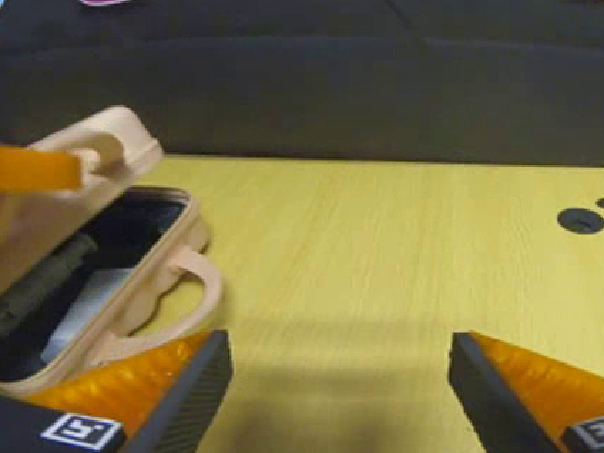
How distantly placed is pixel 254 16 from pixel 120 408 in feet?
1.41

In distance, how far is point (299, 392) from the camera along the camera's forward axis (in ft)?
0.96

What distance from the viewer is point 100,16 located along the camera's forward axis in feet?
1.35

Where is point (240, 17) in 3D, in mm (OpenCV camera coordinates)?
(-69, -247, 402)

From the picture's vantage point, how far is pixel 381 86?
0.45 metres

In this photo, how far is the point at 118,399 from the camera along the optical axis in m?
0.10

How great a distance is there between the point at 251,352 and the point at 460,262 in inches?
8.35

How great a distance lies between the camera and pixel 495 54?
38.6cm

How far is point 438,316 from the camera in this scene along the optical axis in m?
0.34

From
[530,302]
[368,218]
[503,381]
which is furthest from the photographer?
[368,218]

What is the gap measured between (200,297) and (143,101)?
0.32m

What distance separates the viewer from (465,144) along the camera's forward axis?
1.619 feet

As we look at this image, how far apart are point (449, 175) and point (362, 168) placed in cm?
11.0

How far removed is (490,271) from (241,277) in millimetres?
233

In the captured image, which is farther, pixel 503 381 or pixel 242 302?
pixel 242 302

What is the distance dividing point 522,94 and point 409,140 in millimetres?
153

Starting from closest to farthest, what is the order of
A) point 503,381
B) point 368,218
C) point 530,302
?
point 503,381 → point 530,302 → point 368,218

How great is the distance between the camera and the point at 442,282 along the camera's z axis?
37.0 cm

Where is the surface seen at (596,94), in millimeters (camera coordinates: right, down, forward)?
(340, -168, 388)

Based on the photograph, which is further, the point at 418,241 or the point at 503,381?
the point at 418,241

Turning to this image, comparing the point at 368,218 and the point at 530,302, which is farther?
the point at 368,218

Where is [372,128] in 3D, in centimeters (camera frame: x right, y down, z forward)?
(8.4, -13.2, 50.2)

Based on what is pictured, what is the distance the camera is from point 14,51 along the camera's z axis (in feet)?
1.51
